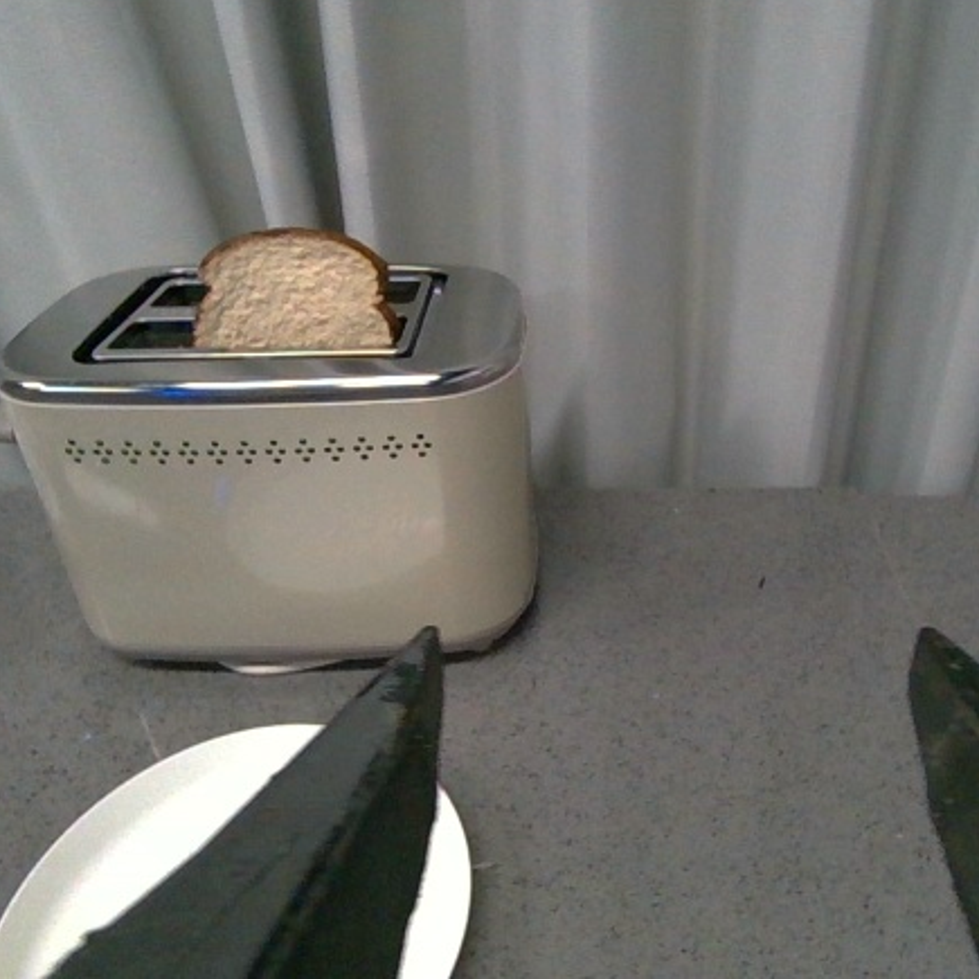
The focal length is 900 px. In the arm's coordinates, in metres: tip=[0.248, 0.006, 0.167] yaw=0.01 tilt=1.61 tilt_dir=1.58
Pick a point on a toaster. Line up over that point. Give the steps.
Toaster: pixel (273, 462)
Going straight down, the gripper lands: below the picture
Error right in the picture ≈ -0.159 m
Error up in the picture ≈ 0.287 m
Picture right, in the arm's axes = (cos(yaw), sin(yaw)) = (cos(0.01), sin(0.01)) = (1.000, 0.010)
Picture up, in the arm's axes = (-sin(yaw), cos(yaw)) = (-0.010, 1.000)
Move = error right × picture right + error up × picture up = -0.159 × (1.000, 0.010) + 0.287 × (-0.010, 1.000) = (-0.162, 0.285) m
Goal = tip + move = (0.248, 0.006) + (-0.162, 0.285) = (0.086, 0.291) m
Distance to move = √((-0.162)² + 0.285²) = 0.328 m
Lined up before the move (within 0.02 m)? 0.328 ≥ 0.02, so no
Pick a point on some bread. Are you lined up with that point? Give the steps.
Bread: pixel (298, 293)
Going straight down, the gripper lands: below the picture
Error right in the picture ≈ -0.154 m
Error up in the picture ≈ 0.346 m
Picture right, in the arm's axes = (cos(yaw), sin(yaw)) = (cos(0.01), sin(0.01)) = (1.000, 0.010)
Picture up, in the arm's axes = (-sin(yaw), cos(yaw)) = (-0.010, 1.000)
Move = error right × picture right + error up × picture up = -0.154 × (1.000, 0.010) + 0.346 × (-0.010, 1.000) = (-0.157, 0.344) m
Goal = tip + move = (0.248, 0.006) + (-0.157, 0.344) = (0.091, 0.350) m
Distance to move = √((-0.157)² + 0.344²) = 0.378 m
Lined up (within 0.02 m)? 0.378 ≥ 0.02, so no
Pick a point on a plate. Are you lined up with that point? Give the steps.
Plate: pixel (149, 827)
Going straight down, the gripper lands: below the picture
Error right in the picture ≈ -0.216 m
Error up in the picture ≈ 0.200 m
Picture right, in the arm's axes = (cos(yaw), sin(yaw)) = (cos(0.01), sin(0.01)) = (1.000, 0.010)
Picture up, in the arm's axes = (-sin(yaw), cos(yaw)) = (-0.010, 1.000)
Move = error right × picture right + error up × picture up = -0.216 × (1.000, 0.010) + 0.200 × (-0.010, 1.000) = (-0.218, 0.198) m
Goal = tip + move = (0.248, 0.006) + (-0.218, 0.198) = (0.030, 0.204) m
Distance to move = √((-0.218)² + 0.198²) = 0.294 m
Lined up (within 0.02 m)? 0.294 ≥ 0.02, so no
